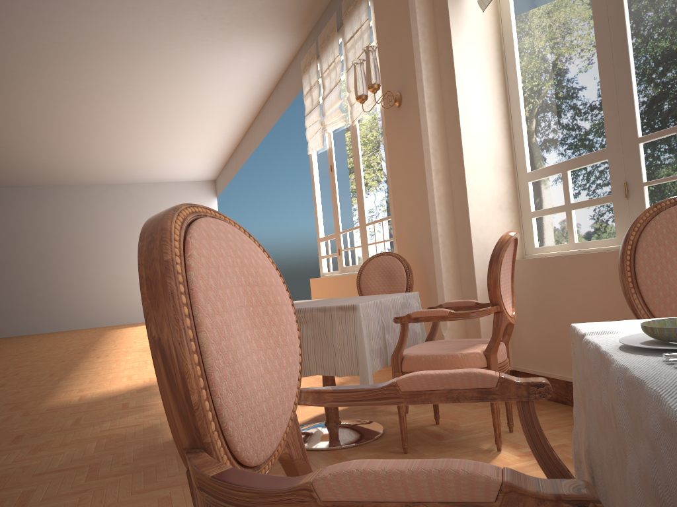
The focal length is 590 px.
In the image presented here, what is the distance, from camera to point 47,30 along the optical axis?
6897mm

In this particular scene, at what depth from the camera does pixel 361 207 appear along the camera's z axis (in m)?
6.15

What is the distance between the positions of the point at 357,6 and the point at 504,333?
13.6ft

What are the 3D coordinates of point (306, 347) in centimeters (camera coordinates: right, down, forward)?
(-14, 38, 258)

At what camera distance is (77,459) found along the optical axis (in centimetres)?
298

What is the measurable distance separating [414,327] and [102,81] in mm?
7481

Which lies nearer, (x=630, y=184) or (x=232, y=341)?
(x=232, y=341)

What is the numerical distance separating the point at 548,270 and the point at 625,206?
532 mm

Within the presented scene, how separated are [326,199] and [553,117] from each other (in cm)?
422

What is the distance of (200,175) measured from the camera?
54.3 feet

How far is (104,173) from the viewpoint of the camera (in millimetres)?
15184

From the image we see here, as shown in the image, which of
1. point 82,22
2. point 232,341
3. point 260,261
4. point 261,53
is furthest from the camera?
point 261,53

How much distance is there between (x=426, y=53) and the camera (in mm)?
3696

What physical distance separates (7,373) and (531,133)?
6.67m

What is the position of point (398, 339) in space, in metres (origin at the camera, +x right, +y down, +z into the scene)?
(0.29, 0.38, 2.82)

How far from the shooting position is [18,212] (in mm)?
15837

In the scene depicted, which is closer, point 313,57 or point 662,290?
point 662,290

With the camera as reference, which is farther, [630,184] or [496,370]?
[630,184]

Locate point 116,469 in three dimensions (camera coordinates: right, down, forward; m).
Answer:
(-1.04, 0.98, 2.75)

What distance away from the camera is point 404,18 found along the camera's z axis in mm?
3789

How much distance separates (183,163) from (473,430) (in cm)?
1323

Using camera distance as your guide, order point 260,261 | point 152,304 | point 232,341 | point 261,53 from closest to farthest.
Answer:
1. point 152,304
2. point 232,341
3. point 260,261
4. point 261,53

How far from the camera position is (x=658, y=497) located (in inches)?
19.9
